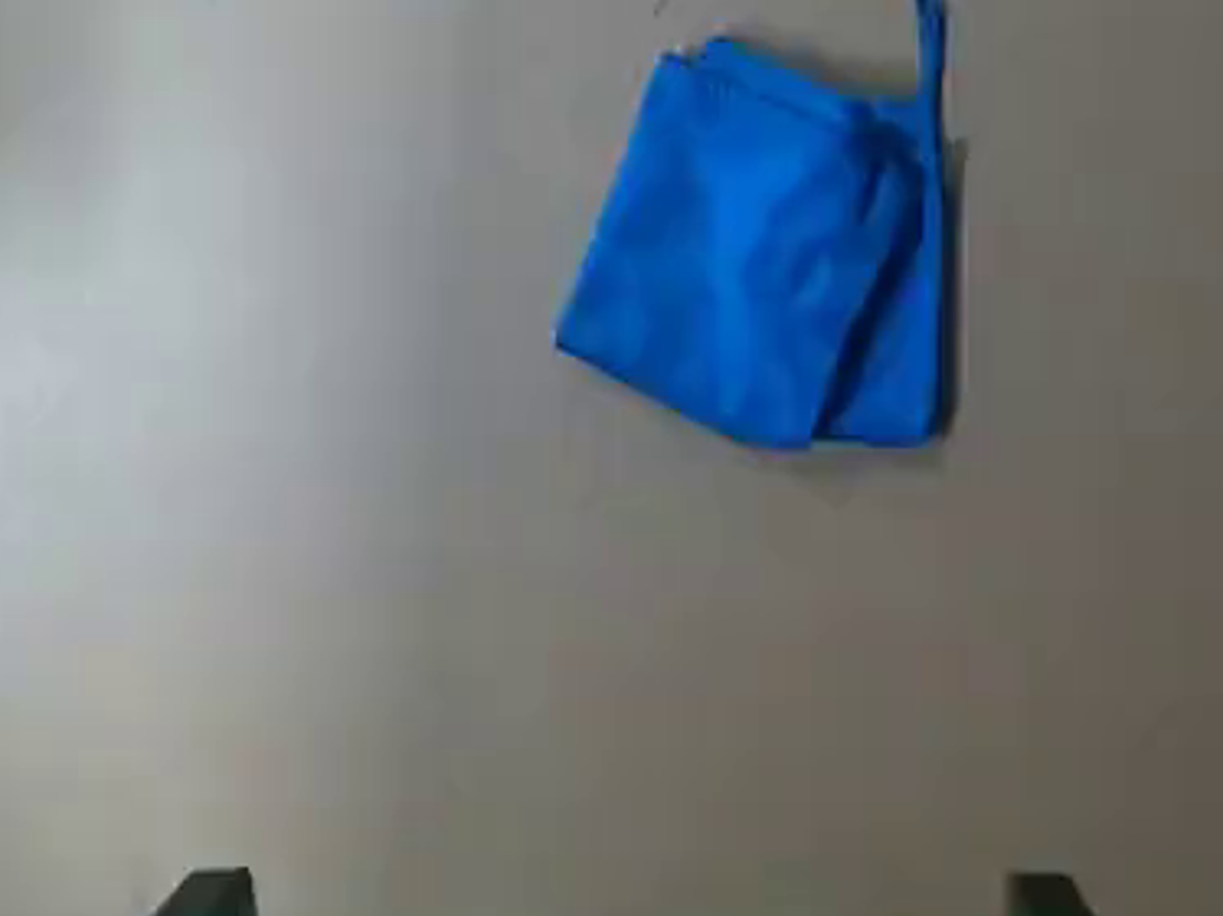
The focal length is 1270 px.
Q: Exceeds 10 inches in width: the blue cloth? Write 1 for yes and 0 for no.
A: 0
